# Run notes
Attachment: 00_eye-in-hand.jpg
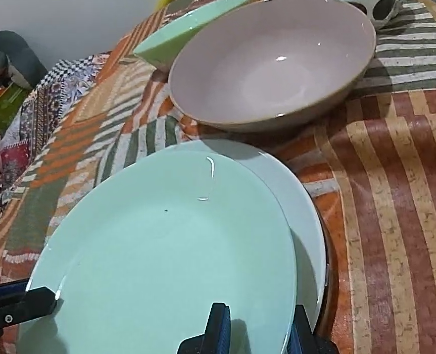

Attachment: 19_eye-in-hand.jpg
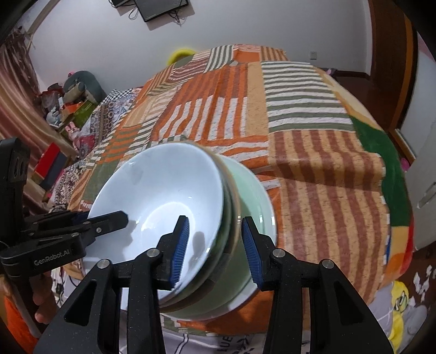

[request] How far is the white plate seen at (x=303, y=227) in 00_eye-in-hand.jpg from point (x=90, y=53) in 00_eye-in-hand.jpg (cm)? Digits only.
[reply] 179.8
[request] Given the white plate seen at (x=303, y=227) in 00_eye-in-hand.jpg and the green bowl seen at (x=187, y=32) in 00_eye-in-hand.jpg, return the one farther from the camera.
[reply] green bowl
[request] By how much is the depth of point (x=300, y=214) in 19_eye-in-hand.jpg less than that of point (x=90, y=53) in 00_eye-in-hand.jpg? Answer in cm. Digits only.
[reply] 143.2
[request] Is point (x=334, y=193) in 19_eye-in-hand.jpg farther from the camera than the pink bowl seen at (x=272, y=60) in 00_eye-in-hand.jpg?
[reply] No.
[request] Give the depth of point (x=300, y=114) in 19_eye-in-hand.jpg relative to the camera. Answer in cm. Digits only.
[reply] 20.5
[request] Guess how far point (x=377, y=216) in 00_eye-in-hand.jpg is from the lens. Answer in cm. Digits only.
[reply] 16.0
